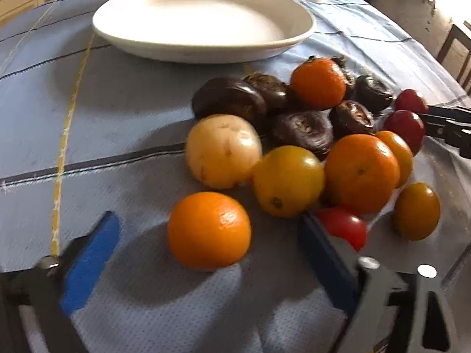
Suppose a calibration error shifted a marker from the pale round fruit at column 222, row 149 to the small red tomato at column 344, row 229. In which direction is the shift, left or right?
A: right
B: left
A: right
If the two objects switched spots, which would shift left in the camera's view, the pale round fruit at column 222, row 149 or the small red tomato at column 344, row 229?
A: the pale round fruit
B: the small red tomato
B: the small red tomato
